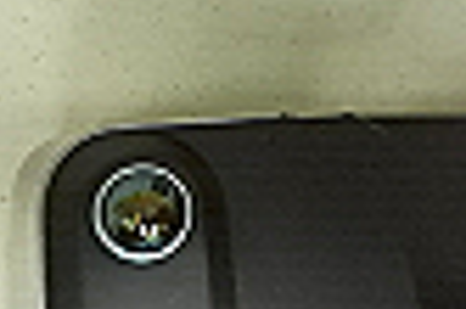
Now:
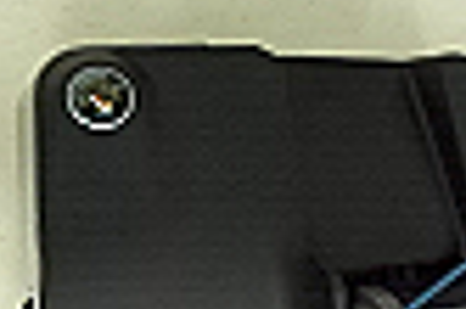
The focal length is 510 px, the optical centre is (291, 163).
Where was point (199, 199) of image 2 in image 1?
out of view
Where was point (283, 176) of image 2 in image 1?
out of view
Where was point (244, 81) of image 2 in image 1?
[342, 173]
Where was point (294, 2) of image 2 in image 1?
[350, 20]
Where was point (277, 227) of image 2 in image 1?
out of view
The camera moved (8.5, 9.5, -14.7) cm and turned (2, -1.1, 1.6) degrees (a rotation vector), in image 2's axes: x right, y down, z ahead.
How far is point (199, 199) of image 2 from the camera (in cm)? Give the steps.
In image 1: out of view, so can't triangulate
Estimated depth ≈ 44.1 cm
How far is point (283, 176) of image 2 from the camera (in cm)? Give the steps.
In image 1: out of view, so can't triangulate
Estimated depth ≈ 46.5 cm
